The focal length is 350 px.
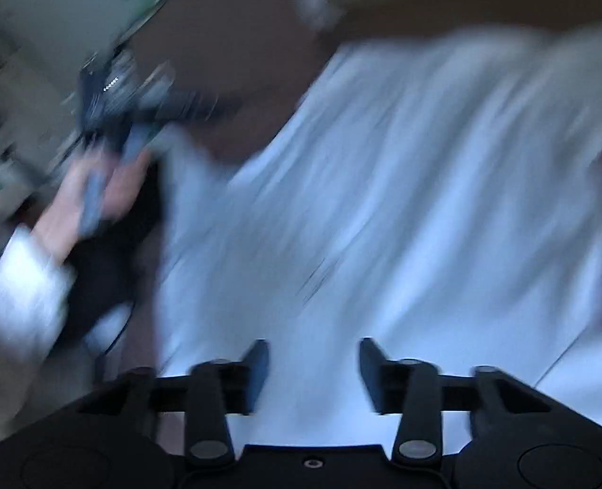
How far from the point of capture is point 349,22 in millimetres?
604

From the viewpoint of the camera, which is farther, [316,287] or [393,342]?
[316,287]

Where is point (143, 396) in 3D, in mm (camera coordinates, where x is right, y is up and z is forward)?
(-39, -36, 74)

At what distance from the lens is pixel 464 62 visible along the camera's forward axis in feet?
1.001

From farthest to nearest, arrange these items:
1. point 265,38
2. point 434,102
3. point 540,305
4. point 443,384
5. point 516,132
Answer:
point 265,38
point 434,102
point 516,132
point 540,305
point 443,384

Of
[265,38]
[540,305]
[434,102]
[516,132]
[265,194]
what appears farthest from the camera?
[265,38]

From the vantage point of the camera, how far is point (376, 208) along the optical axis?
0.307 metres

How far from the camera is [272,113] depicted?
1.871 feet

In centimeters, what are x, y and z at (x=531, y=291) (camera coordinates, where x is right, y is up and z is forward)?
(15.7, -3.0, 20.3)

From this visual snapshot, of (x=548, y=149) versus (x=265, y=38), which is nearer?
(x=548, y=149)

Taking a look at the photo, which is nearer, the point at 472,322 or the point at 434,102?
the point at 472,322

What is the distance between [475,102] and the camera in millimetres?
291

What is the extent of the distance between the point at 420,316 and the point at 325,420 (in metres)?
0.103

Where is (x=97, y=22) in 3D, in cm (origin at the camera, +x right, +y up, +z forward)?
(-89.7, 100.0, 113.6)

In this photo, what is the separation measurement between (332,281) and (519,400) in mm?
228

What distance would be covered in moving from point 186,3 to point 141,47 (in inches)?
8.23

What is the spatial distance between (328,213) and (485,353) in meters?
0.193

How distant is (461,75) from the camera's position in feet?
1.008

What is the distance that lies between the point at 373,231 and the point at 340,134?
143mm

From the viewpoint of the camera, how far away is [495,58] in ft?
0.919

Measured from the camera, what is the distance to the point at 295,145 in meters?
0.426

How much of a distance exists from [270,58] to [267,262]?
0.401 m

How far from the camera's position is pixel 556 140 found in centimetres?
22.2
